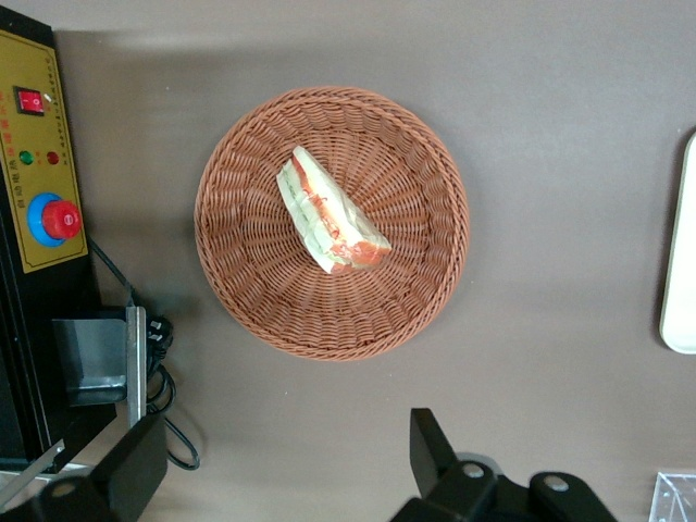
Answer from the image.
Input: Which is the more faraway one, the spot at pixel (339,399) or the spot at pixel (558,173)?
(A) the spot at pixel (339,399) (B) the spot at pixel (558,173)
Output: (A)
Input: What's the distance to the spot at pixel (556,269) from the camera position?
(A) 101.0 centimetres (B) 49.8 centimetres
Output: (B)
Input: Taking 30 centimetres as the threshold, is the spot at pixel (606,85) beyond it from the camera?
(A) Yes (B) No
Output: (A)
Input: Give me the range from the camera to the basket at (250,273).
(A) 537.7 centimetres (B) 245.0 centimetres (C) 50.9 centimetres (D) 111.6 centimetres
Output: (C)
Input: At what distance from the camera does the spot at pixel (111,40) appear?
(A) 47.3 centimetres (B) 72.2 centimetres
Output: (A)
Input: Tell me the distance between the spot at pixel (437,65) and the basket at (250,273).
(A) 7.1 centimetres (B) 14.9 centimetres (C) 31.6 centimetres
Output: (C)
